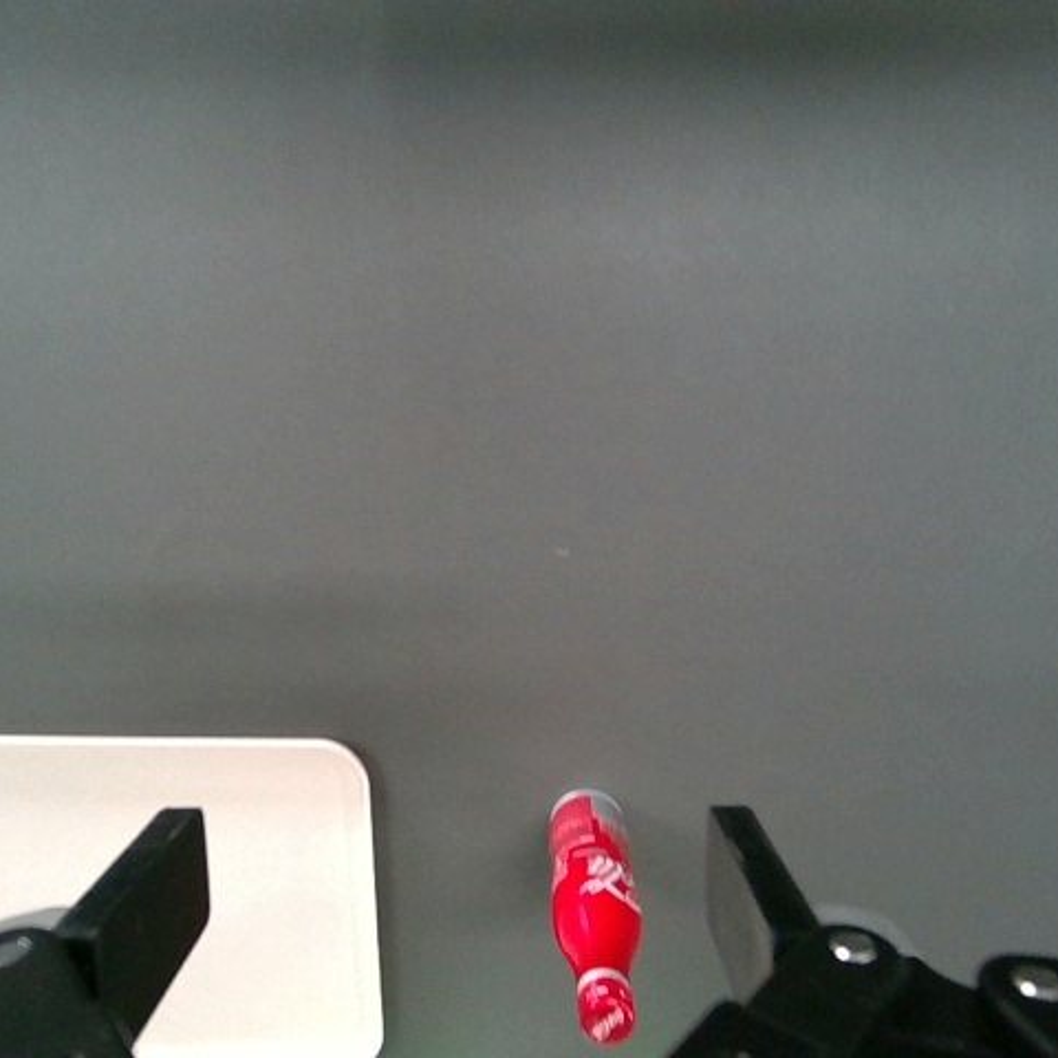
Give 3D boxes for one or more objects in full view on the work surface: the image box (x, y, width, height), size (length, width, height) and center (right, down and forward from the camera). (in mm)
1. red bottle: [549, 789, 92, 256], [47, 43, 184], [37, 215, 507] mm

